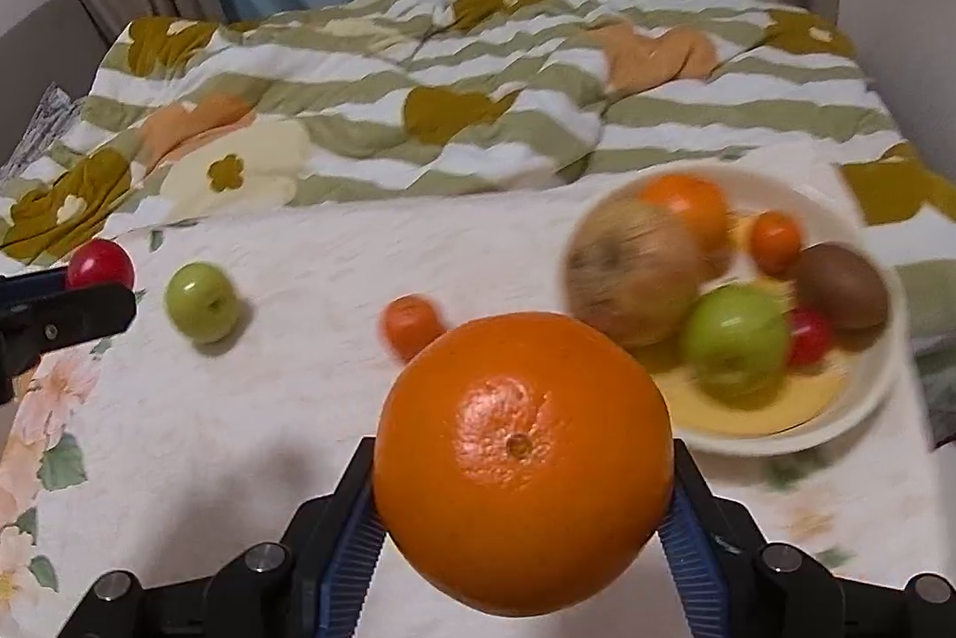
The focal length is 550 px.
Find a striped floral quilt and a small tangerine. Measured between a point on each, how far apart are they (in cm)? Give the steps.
Striped floral quilt: pixel (482, 97), depth ~ 79.1 cm
Small tangerine: pixel (411, 323), depth ~ 29.2 cm
Difference in the image plane ~ 33.8 cm
Depth difference = 79.1 - 29.2 = 49.9 cm
Total distance = sqrt(difference in the image plane**2 + depth difference**2) = sqrt(33.8**2 + 49.9**2) = 60.3 cm
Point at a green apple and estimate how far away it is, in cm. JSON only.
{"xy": [203, 300], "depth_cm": 30.7}
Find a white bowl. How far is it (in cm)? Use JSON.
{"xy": [869, 398], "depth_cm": 22.0}
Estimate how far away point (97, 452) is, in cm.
29.0
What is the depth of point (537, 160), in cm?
62.5
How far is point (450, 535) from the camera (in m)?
0.08
